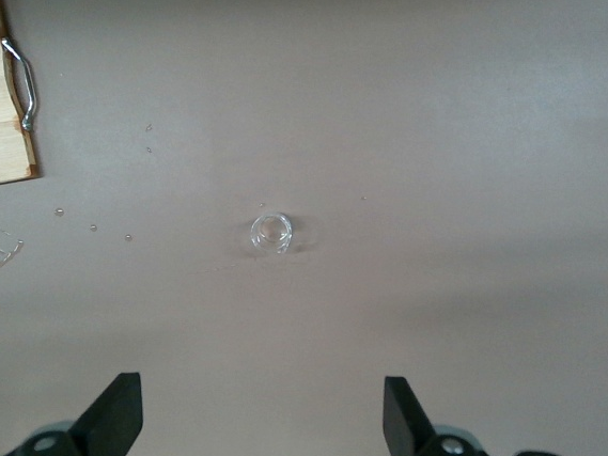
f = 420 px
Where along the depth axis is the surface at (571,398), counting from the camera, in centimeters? 57.9 centimeters
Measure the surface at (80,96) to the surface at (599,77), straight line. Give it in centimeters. 67.1 centimeters
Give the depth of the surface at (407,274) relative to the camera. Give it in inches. 22.1 inches
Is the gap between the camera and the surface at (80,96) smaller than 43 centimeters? no
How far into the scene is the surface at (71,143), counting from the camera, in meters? 0.547 meters
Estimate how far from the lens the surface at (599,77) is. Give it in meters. 0.531 meters
